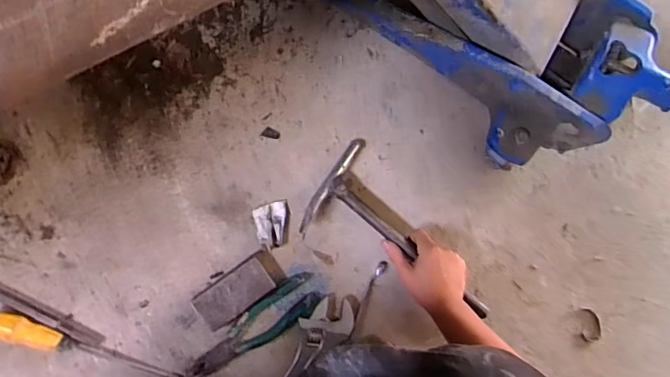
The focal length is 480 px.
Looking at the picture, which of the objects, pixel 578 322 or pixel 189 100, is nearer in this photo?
pixel 189 100

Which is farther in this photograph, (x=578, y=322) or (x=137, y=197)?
(x=578, y=322)

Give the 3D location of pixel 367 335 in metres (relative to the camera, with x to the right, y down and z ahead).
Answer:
(0.048, 0.217, 0.703)

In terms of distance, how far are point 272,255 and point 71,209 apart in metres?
0.280

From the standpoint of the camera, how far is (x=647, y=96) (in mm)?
626

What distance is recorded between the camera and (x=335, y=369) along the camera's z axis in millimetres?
520

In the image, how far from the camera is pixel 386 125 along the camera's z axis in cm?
73.1

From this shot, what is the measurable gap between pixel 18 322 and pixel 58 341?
5.4 cm

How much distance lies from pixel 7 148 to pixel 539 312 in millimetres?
806

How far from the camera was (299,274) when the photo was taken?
2.266ft

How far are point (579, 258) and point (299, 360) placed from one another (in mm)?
466

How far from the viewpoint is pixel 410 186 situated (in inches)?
29.03

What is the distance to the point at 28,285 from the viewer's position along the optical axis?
0.635m

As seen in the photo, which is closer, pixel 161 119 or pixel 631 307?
pixel 161 119

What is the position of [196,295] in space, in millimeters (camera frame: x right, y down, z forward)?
(-189, 146, 652)

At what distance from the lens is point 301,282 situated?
68.5cm

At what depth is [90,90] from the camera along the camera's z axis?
651mm

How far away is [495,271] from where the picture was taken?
0.744m

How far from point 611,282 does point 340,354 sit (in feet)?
1.660

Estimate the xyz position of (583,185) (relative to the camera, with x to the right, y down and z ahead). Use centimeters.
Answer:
(39.9, -0.5, 76.7)

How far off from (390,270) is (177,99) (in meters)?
0.396
